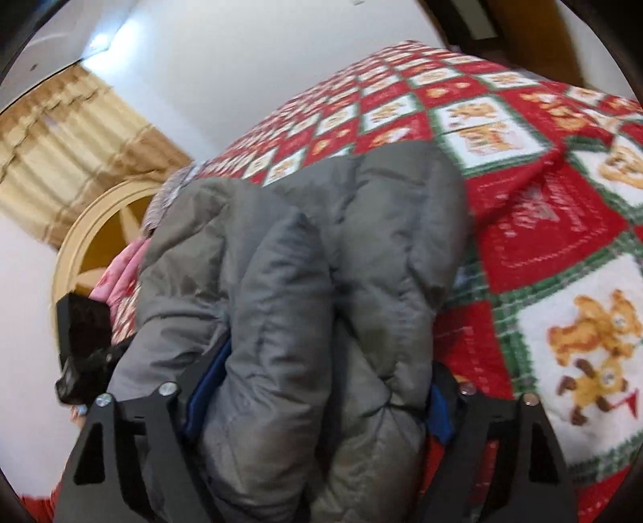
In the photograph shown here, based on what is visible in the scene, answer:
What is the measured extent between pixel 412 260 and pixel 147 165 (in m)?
2.11

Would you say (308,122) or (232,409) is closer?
(232,409)

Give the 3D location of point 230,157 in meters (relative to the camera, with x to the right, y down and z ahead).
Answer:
(-0.330, -0.449, 0.843)

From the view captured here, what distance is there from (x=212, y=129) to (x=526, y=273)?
94.30 inches

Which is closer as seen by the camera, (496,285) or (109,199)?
(496,285)

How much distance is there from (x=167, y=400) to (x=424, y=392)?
0.09 m

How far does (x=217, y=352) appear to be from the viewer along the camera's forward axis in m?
0.09

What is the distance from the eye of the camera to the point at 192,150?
6.345 feet

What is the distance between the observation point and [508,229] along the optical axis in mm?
102

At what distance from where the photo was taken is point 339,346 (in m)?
0.09

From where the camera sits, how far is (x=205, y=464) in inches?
2.23

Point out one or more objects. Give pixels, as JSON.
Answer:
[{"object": "round cream headboard", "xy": [92, 233]}, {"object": "pleated tan curtain", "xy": [60, 153]}]

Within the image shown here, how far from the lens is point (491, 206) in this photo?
0.370 feet

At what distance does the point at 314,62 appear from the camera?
4.586ft

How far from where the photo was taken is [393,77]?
0.38m

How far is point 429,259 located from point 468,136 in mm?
159

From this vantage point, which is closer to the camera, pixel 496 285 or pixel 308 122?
pixel 496 285

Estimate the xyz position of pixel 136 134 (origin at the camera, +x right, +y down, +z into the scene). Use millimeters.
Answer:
(-1417, -1104, 1344)
